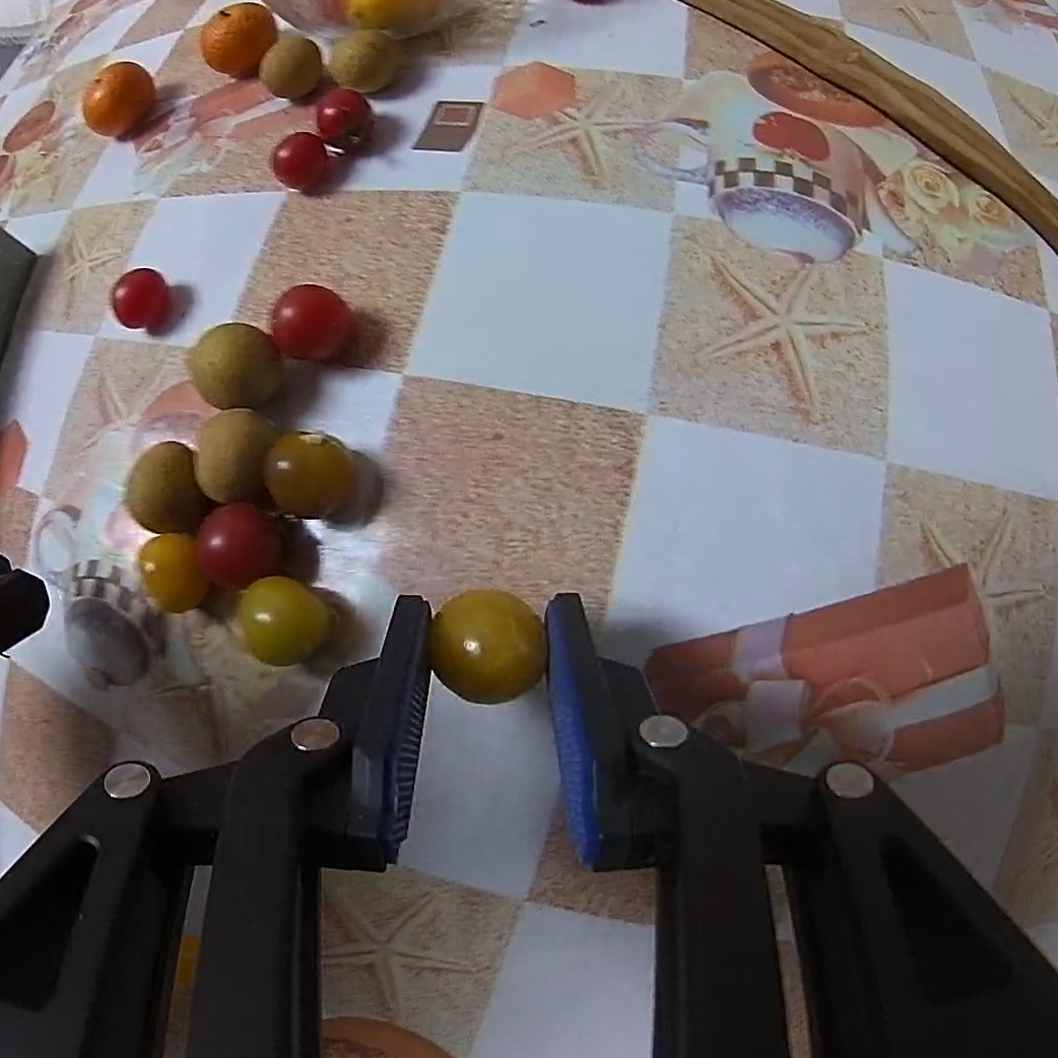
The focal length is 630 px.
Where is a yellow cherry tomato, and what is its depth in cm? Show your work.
Location: (487, 645)
Edges: (487, 589), (487, 704)
Size in pixels = 704 - 589 = 115 px
Real size ≈ 2.2 cm
Distance from the camera = focal length × real size / size in pixels = 630 × 2.2 / 115 = 12.1 cm
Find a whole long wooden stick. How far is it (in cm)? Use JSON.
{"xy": [907, 112], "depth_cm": 15.1}
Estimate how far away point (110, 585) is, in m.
0.172
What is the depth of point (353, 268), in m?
0.183
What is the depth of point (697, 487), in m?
0.146
